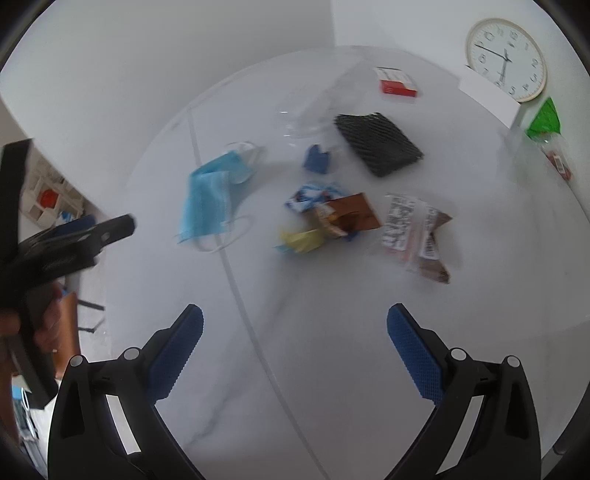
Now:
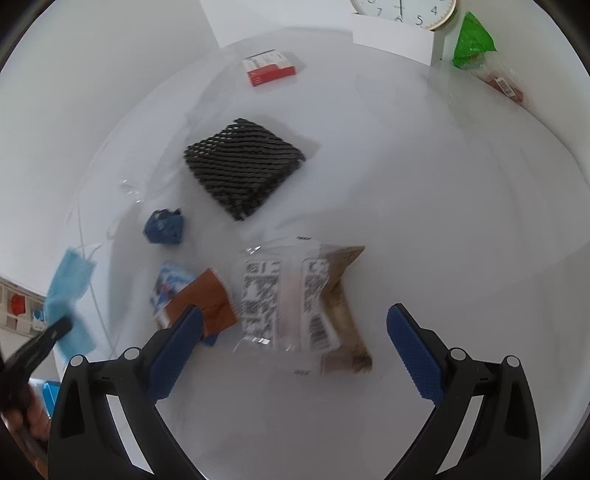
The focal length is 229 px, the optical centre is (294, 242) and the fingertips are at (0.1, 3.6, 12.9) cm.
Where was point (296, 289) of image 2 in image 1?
[422, 218]
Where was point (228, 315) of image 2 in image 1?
[372, 222]
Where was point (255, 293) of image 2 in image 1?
[397, 213]
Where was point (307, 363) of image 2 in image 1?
[416, 266]
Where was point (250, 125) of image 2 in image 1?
[386, 120]
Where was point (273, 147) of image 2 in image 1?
[403, 141]
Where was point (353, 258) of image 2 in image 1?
[445, 221]
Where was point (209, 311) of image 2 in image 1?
[362, 215]
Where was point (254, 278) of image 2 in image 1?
[398, 205]
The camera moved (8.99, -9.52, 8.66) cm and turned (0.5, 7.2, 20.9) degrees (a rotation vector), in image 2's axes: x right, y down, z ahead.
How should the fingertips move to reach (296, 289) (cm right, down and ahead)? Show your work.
In image 1: (422, 218)
Lens distortion: too large to triangulate
Estimated depth ≈ 14.2 cm
Right of the camera = (x - centre x) * depth / focal length = (296 - 294) * 14.2 / 229 = 0.1 cm
Down from the camera = (y - centre y) * depth / focal length = (289 - 242) * 14.2 / 229 = 2.9 cm
Offset = (right, down, depth) - fingertips = (0.1, 2.9, 14.2) - (0.1, 3.6, 12.9) = (0.0, -0.7, 1.3) cm
Between the fingers? maybe
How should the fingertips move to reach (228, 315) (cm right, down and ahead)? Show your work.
In image 1: (372, 222)
Lens distortion: too large to triangulate
Estimated depth ≈ 15.3 cm
Right of the camera ≈ -4.8 cm
Down from the camera ≈ 5.2 cm
Offset = (right, down, depth) - fingertips = (-4.8, 5.2, 15.3) - (0.1, 3.6, 12.9) = (-4.9, 1.6, 2.4) cm
Between the fingers? no
